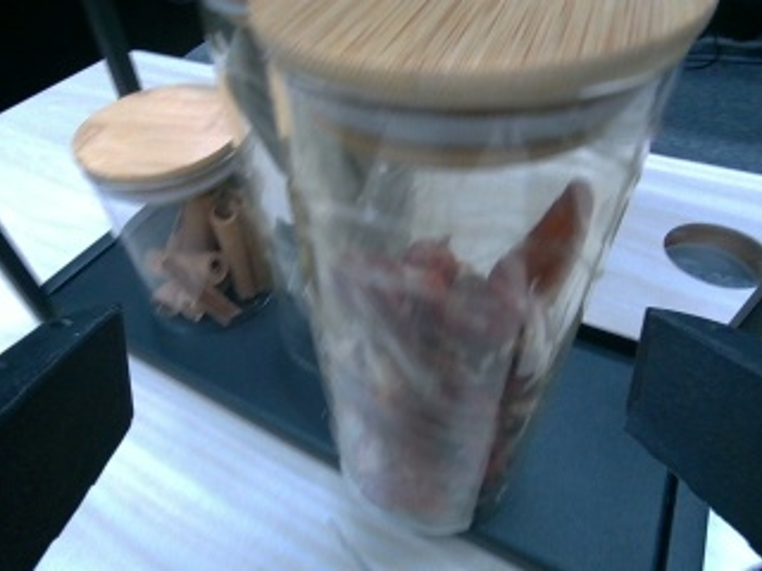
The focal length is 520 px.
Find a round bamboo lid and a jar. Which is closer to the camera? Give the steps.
Round bamboo lid: pixel (436, 53), depth ≈ 6.2 cm
Jar: pixel (153, 143), depth ≈ 18.6 cm
Compare the depths: 6.2 < 18.6
Closer: round bamboo lid
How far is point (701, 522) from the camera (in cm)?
16.0
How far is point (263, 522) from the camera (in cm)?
19.5
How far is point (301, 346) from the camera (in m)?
0.214
